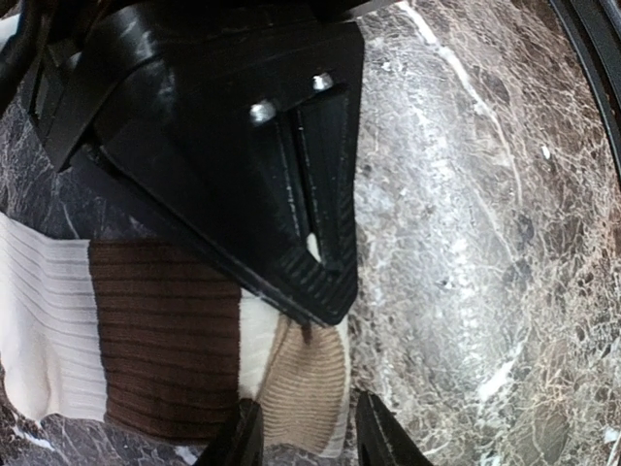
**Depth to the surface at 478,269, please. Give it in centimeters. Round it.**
~11 centimeters

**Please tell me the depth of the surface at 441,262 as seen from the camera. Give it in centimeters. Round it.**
~11 centimeters

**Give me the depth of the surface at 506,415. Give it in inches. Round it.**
~4 inches

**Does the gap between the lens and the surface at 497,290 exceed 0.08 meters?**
yes

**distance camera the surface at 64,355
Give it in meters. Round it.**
~0.12 meters

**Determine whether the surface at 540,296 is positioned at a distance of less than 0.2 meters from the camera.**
yes

